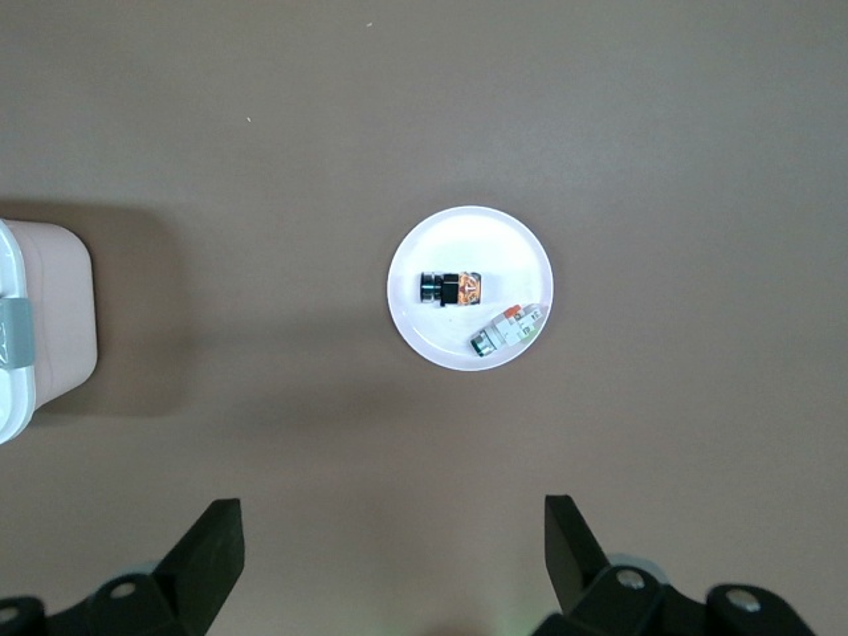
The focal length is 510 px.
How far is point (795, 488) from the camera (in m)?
0.61
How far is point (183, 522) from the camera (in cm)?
65.6
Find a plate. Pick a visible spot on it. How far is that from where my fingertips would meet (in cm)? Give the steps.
Where the fingertips would meet: pixel (393, 506), depth ≈ 16.4 cm
Plate: pixel (478, 239), depth ≈ 57.6 cm
Ahead = object depth - fingertip depth = 57.6 - 16.4 = 41.2 cm
Right of the fingertips ≈ 6.9 cm
Down from the fingertips ≈ -15.0 cm
Distance = √(ahead² + right² + down²) = √(41.2² + 6.9² + (-15.0)²) = 44.4 cm
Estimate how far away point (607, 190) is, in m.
0.56
